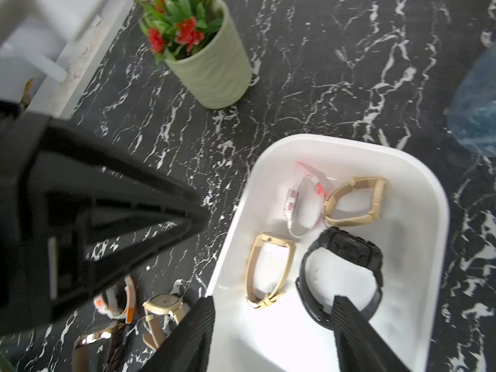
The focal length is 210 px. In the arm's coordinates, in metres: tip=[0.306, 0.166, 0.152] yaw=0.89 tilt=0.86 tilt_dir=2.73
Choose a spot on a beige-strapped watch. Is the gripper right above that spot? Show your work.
Beige-strapped watch: at (264, 238)
Going straight down, the gripper lands at: (318, 287)
Gap right in the image ≈ -0.050 m
Gap up in the image ≈ 0.046 m
Image right, in the arm's axes = (cos(yaw), sin(yaw)) = (cos(0.89), sin(0.89)) = (0.629, 0.777)
Image up, in the arm's axes = (-sin(yaw), cos(yaw)) = (-0.777, 0.629)
Move = gap right * image right + gap up * image up = -0.050 * (0.629, 0.777) + 0.046 * (-0.777, 0.629) = (-0.067, -0.010) m
New position = tip + move = (0.306, 0.166) + (-0.067, -0.010) = (0.239, 0.156) m
Distance to move = sqrt((-0.067)^2 + (-0.010)^2) = 0.068 m
Lined up (within 0.02 m)? 0.068 >= 0.02, so no
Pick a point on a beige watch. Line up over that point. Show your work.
Beige watch: at (163, 304)
Going straight down, the gripper lands at: (318, 287)
Gap right in the image ≈ -0.177 m
Gap up in the image ≈ -0.020 m
Image right, in the arm's axes = (cos(yaw), sin(yaw)) = (cos(0.89), sin(0.89)) = (0.629, 0.777)
Image up, in the arm's axes = (-sin(yaw), cos(yaw)) = (-0.777, 0.629)
Move = gap right * image right + gap up * image up = -0.177 * (0.629, 0.777) + (-0.020) * (-0.777, 0.629) = (-0.096, -0.150) m
New position = tip + move = (0.306, 0.166) + (-0.096, -0.150) = (0.210, 0.016) m
Distance to move = sqrt((-0.096)^2 + (-0.150)^2) = 0.178 m
Lined up before the move (within 0.02 m)? 0.178 >= 0.02, so no
